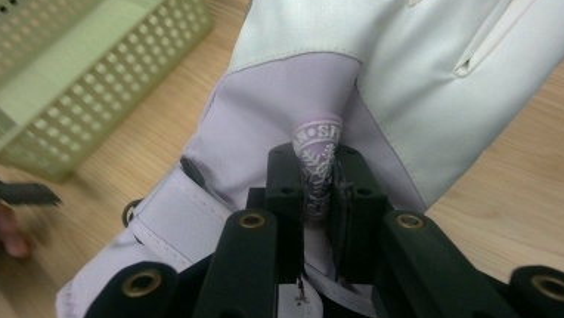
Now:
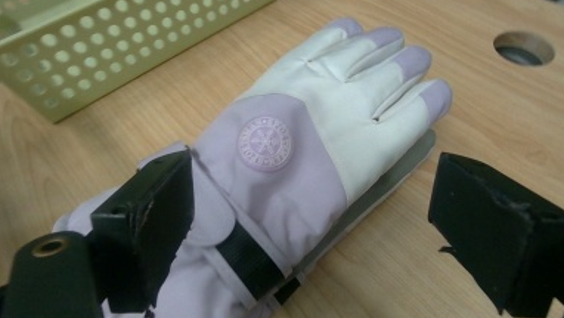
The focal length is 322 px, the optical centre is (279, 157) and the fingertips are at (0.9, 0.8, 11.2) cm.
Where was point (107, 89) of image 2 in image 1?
[94, 144]
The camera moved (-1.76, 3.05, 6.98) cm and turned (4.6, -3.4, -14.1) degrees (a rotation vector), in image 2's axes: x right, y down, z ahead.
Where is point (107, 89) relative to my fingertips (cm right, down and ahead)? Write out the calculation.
Same point in image 1: (94, 144)
Lens distortion: small
With the camera's turn undone = (94, 144) rotated by (-4.6, 3.4, 14.1) degrees = (125, 129)
Parallax in y = 129 − 89 = 40 px
Pixels from centre = 129 − 157 = -28 px
Depth = (focal length × move down − pixels from centre × move ahead) ÷ parallax = (322 × 3.05 − (-28) × 6.98) ÷ 40 = (982.1 − (-195.44)) ÷ 40 = 1177.54 ÷ 40 = 29.4 cm
Right of the camera ≈ -15.8 cm
Down from the camera ≈ -6.3 cm
From the fingertips = (right, down, depth) − fingertips = (-15.8, -6.3, 29.4) − (0.9, 0.8, 11.2) = (-16.7, -7.1, 18.2) cm
Between the fingers? no
